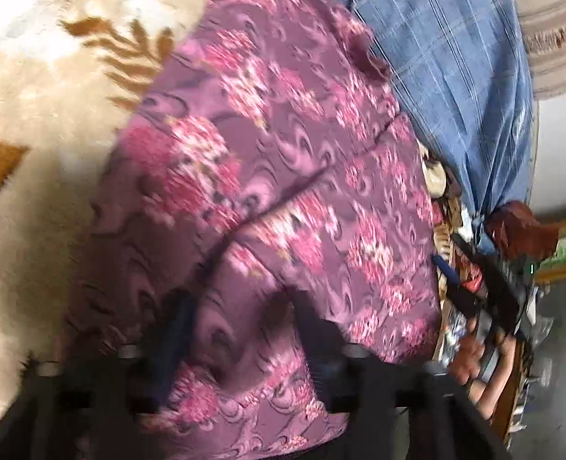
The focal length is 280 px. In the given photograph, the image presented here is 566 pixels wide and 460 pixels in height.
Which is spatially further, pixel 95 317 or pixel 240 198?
pixel 240 198

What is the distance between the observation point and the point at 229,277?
4.86 inches

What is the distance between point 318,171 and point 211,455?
0.20 metres

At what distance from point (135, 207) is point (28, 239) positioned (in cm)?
4.7

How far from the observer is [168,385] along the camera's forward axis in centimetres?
7.1

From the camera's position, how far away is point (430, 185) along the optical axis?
1.841 feet

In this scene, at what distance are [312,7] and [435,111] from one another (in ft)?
1.13

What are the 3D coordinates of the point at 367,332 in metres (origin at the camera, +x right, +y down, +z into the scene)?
(0.087, 0.102, 0.263)

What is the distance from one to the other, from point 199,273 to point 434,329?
0.36 m

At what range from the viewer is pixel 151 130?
0.10m

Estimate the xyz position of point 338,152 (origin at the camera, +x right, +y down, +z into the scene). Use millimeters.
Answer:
(48, -64, 229)

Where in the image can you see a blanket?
(6, 78)

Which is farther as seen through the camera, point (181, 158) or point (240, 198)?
point (240, 198)

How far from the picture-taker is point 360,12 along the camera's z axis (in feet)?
1.04

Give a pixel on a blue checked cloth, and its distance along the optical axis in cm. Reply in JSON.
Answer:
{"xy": [438, 41], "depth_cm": 35.9}

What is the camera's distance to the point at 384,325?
29.9cm

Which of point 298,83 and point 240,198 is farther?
point 298,83

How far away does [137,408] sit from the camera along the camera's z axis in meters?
0.06

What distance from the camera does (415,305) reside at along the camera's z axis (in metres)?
0.34
